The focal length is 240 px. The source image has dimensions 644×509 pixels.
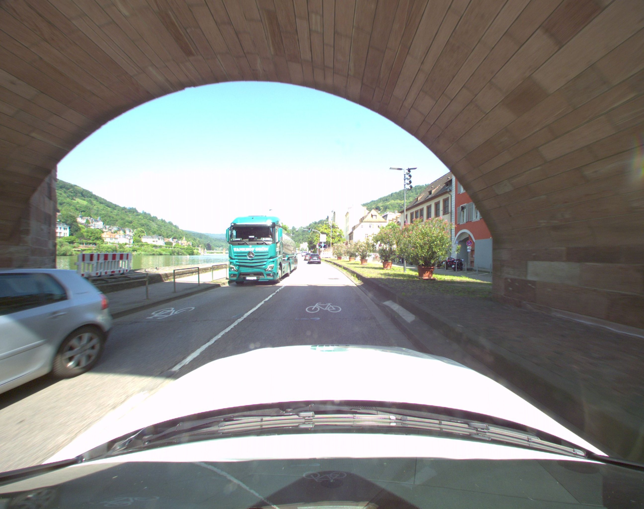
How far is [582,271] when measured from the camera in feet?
12.3

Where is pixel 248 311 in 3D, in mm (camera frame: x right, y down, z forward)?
(-2165, 1603, 6671)

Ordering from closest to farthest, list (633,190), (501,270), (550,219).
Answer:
(633,190) < (550,219) < (501,270)

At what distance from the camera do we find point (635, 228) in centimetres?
306

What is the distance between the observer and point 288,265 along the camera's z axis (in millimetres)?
16447

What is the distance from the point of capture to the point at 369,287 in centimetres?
1008

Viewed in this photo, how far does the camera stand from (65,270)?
11.0 ft

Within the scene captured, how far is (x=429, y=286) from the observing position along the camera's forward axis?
8593mm

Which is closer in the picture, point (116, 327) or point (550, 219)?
point (116, 327)

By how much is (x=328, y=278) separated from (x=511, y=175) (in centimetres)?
1193

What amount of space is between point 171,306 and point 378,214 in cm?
6879

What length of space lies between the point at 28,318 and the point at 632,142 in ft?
23.0

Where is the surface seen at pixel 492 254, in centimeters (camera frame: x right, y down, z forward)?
(392, 2, 571)

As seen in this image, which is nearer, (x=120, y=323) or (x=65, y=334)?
(x=65, y=334)

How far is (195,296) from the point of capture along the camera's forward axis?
9745 millimetres

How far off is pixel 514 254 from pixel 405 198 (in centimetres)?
1120

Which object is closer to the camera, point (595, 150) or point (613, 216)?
point (595, 150)

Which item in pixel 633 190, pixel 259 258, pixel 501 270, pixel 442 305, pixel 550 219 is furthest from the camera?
pixel 259 258

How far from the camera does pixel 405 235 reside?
1110cm

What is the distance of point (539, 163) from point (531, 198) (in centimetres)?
70

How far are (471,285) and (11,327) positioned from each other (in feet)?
37.6

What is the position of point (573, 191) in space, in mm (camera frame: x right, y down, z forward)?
(3613, -892, 3528)

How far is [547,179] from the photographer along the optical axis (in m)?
3.78
